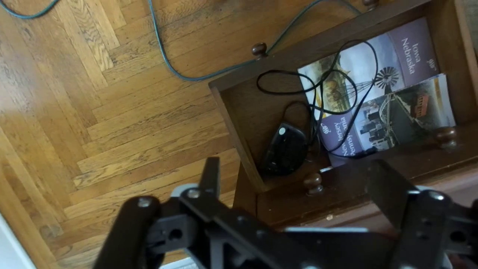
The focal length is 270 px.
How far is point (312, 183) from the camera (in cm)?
38.9
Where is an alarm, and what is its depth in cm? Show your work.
Pixel: (289, 151)
Opposite edges: (275, 175), (299, 128)
Size in the image = √((299 - 275)² + (175 - 128)²) = 53 px
Actual size ≈ 9.6 cm
Depth = focal length · actual size / size in the image = 270 · 9.6 / 53 = 48.9 cm
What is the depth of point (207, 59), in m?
0.931
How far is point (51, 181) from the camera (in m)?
1.116
